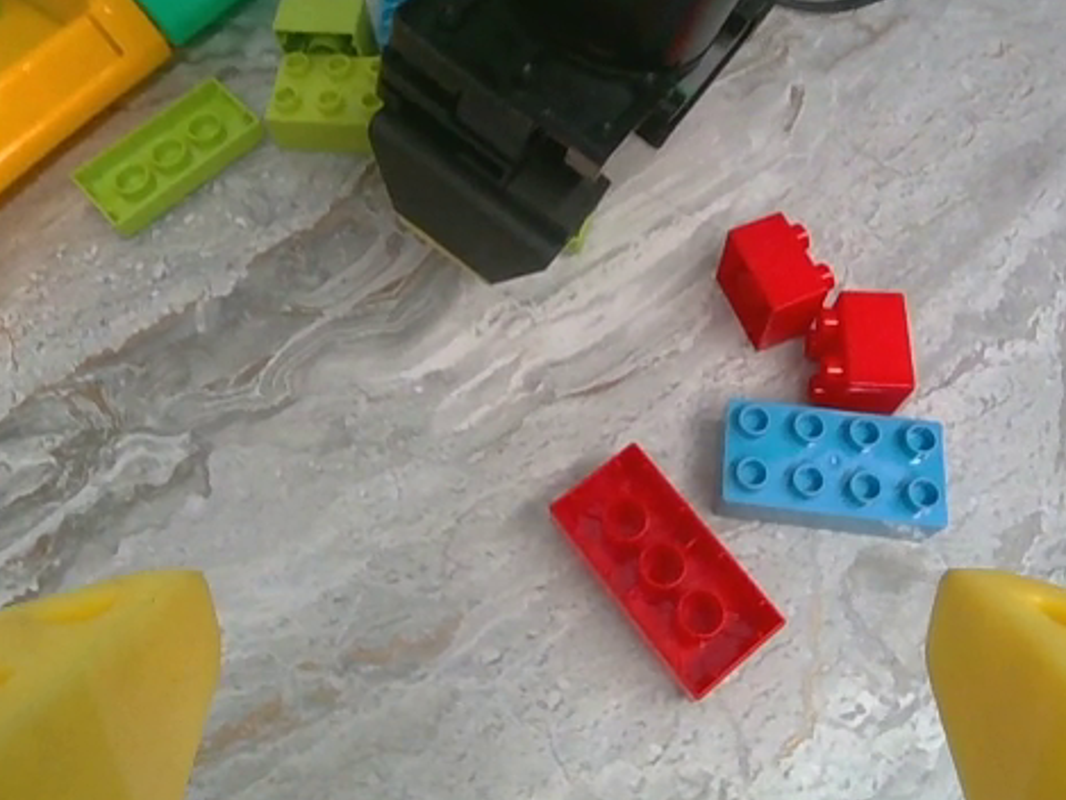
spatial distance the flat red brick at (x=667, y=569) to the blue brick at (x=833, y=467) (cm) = 5.7
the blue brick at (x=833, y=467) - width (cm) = 3.4
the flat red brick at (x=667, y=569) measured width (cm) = 3.2
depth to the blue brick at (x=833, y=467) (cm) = 25.8
